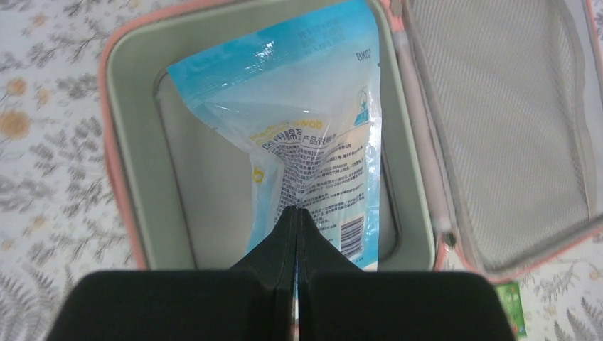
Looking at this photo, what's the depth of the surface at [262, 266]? 78 mm
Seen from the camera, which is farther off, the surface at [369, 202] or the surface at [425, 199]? the surface at [425, 199]
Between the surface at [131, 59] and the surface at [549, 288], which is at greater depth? the surface at [549, 288]
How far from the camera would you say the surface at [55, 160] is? 303 mm
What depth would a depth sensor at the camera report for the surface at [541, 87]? 268 mm
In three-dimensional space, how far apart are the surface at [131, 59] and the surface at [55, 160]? 152 mm
